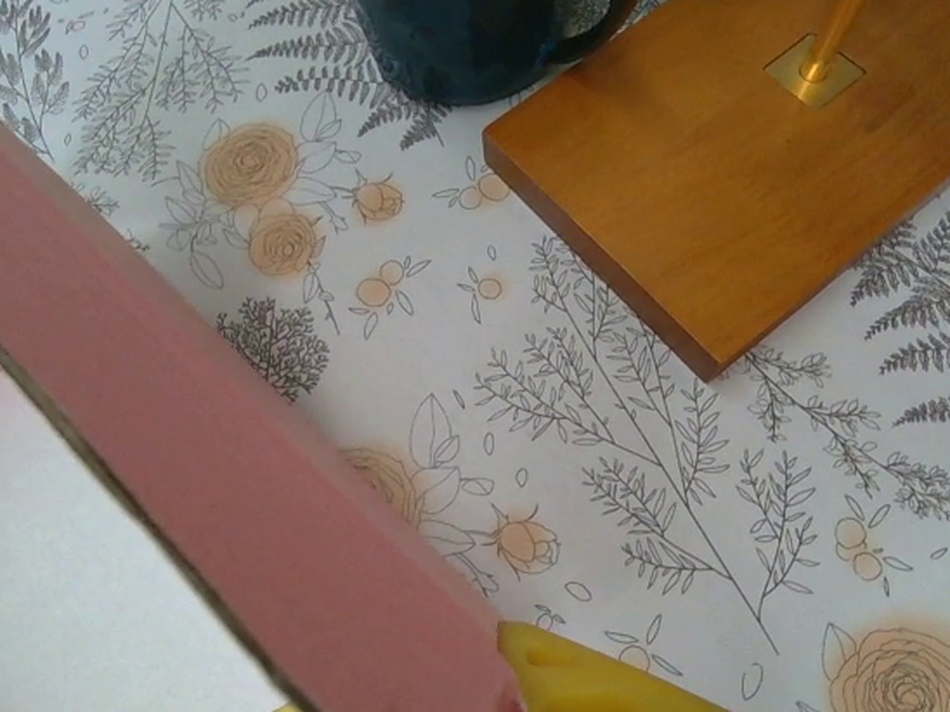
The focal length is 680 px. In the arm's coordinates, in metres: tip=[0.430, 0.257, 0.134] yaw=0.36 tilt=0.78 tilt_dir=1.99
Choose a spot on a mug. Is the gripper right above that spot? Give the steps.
Mug: at (456, 47)
Where the gripper would land: (506, 652)
Gap right in the image ≈ -0.012 m
Gap up in the image ≈ 0.201 m
Image right, in the arm's axes = (cos(yaw), sin(yaw)) = (cos(0.36), sin(0.36)) = (0.936, 0.352)
Image up, in the arm's axes = (-sin(yaw), cos(yaw)) = (-0.352, 0.936)
Move = gap right · image right + gap up · image up = -0.012 · (0.936, 0.352) + 0.201 · (-0.352, 0.936) = (-0.082, 0.184) m
Target = tip + move = (0.430, 0.257) + (-0.082, 0.184) = (0.348, 0.441) m
Distance to move = √((-0.082)² + 0.184²) = 0.201 m
Lined up (within 0.02 m)? 0.201 ≥ 0.02, so no
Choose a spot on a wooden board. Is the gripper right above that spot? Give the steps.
Wooden board: at (718, 196)
Where the gripper would land: (506, 652)
Gap right in the image ≈ 0.075 m
Gap up in the image ≈ 0.144 m
Image right, in the arm's axes = (cos(yaw), sin(yaw)) = (cos(0.36), sin(0.36)) = (0.936, 0.352)
Image up, in the arm's axes = (-sin(yaw), cos(yaw)) = (-0.352, 0.936)
Move = gap right · image right + gap up · image up = 0.075 · (0.936, 0.352) + 0.144 · (-0.352, 0.936) = (0.020, 0.161) m
Target = tip + move = (0.430, 0.257) + (0.020, 0.161) = (0.450, 0.418) m
Distance to move = √(0.020² + 0.161²) = 0.162 m
Lined up (within 0.02 m)? 0.162 ≥ 0.02, so no
